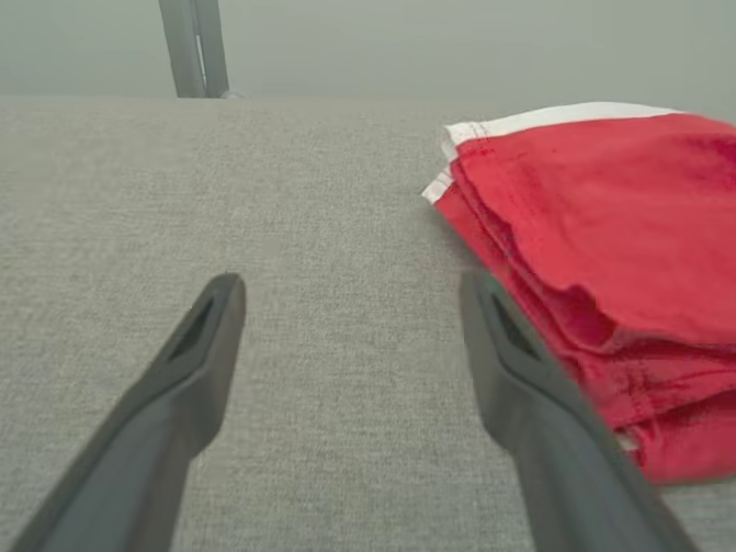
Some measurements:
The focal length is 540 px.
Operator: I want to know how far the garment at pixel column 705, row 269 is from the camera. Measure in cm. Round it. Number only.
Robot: 20
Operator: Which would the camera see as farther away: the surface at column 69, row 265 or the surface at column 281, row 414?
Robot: surface at column 69, row 265
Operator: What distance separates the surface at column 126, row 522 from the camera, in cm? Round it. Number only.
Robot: 6
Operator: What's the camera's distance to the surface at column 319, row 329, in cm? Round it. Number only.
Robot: 23
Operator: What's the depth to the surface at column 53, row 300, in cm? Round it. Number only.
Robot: 23
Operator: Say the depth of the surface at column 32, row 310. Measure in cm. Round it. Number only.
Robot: 22
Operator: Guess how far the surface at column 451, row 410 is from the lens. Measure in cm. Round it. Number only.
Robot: 20
